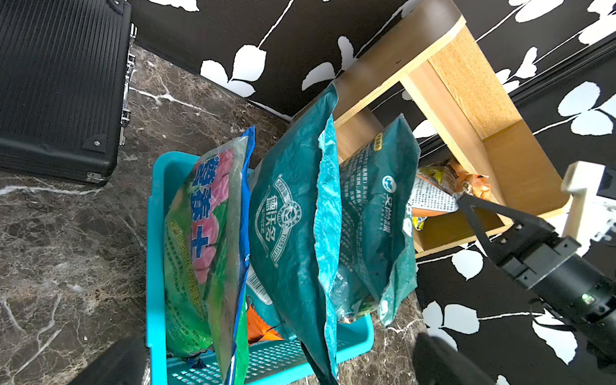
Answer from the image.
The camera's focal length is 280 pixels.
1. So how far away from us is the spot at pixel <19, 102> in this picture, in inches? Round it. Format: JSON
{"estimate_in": 10}
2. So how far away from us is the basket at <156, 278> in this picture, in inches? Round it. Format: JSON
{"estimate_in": 10}
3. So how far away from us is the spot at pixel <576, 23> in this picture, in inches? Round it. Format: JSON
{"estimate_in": 27}
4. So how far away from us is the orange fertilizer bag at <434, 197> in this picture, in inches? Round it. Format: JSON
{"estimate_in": 15}
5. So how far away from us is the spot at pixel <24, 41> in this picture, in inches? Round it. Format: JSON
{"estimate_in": 11}
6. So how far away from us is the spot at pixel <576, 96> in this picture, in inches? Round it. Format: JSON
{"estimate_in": 30}
